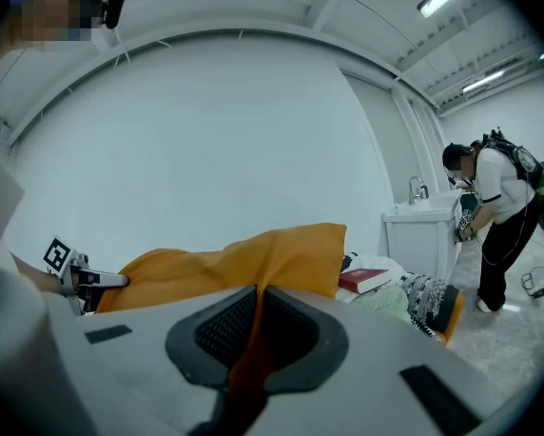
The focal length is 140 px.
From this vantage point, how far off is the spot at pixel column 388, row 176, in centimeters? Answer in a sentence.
The camera sees the spot at pixel column 388, row 176 at a depth of 106.3 cm.
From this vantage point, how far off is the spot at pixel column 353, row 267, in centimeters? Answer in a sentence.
The camera sees the spot at pixel column 353, row 267 at a depth of 78.4 cm.
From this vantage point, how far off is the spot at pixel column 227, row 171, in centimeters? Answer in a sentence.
The camera sees the spot at pixel column 227, row 171 at a depth of 71.7 cm.
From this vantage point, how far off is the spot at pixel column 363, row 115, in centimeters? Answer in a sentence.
The camera sees the spot at pixel column 363, row 115 at a depth of 102.4 cm.
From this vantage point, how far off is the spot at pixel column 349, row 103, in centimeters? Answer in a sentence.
The camera sees the spot at pixel column 349, row 103 at a depth of 98.5 cm.
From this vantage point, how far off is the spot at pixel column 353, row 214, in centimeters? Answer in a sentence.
The camera sees the spot at pixel column 353, row 214 at a depth of 92.4 cm.
